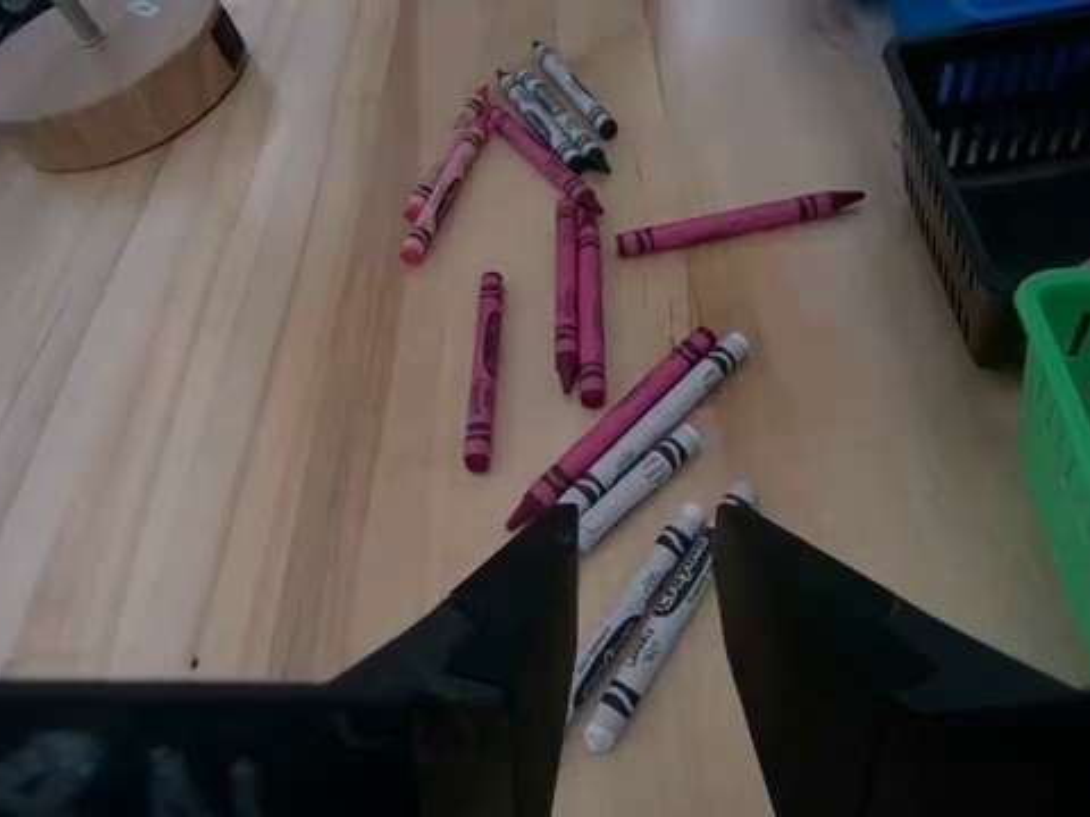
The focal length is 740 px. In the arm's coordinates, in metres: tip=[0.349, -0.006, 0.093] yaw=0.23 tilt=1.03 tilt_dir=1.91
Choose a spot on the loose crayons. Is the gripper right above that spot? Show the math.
Loose crayons: at (568, 341)
Spot straight below the gripper: (699, 725)
Error right in the image ≈ -0.032 m
Error up in the image ≈ 0.123 m
Image right, in the arm's axes = (cos(yaw), sin(yaw)) = (cos(0.23), sin(0.23)) = (0.974, 0.228)
Image up, in the arm's axes = (-sin(yaw), cos(yaw)) = (-0.228, 0.974)
Move = error right × image right + error up × image up = -0.032 × (0.974, 0.228) + 0.123 × (-0.228, 0.974) = (-0.059, 0.113) m
New position = tip + move = (0.349, -0.006) + (-0.059, 0.113) = (0.290, 0.107) m
Length of the move = √((-0.059)² + 0.113²) = 0.127 m
Lined up (within 0.02 m)? 0.127 ≥ 0.02, so no
